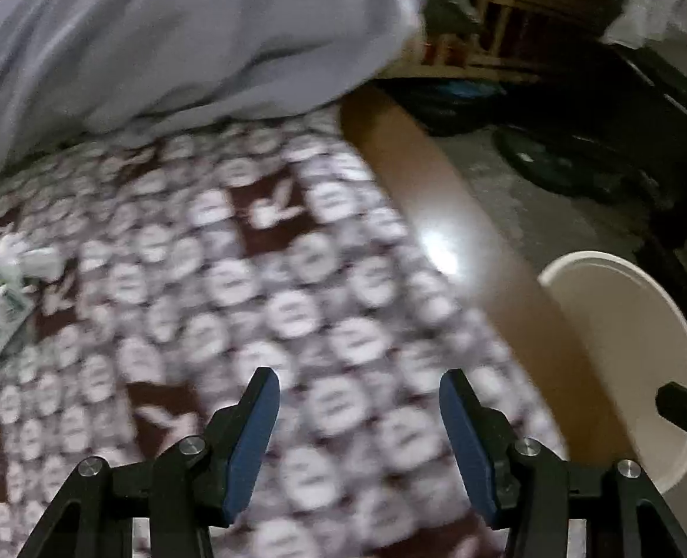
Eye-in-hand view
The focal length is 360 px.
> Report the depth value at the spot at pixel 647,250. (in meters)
Approximately 0.756 m.
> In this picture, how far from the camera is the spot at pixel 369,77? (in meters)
Approximately 0.234 m.
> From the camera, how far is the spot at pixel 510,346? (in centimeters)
Approximately 17.6 cm.
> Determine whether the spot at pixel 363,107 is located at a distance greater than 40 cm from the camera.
No.
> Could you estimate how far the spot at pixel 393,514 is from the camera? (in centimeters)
Approximately 12.8 cm.
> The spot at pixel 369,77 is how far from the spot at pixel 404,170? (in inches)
Approximately 3.0 in.
